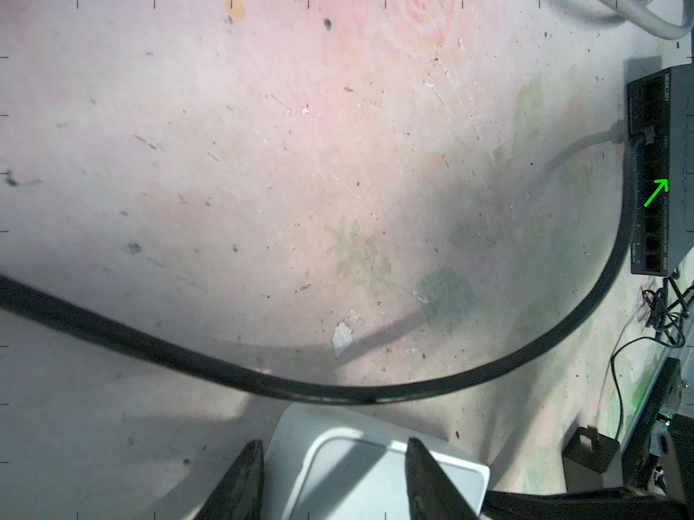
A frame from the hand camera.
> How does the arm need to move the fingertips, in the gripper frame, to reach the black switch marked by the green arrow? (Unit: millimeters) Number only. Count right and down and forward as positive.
(283, -50, 190)
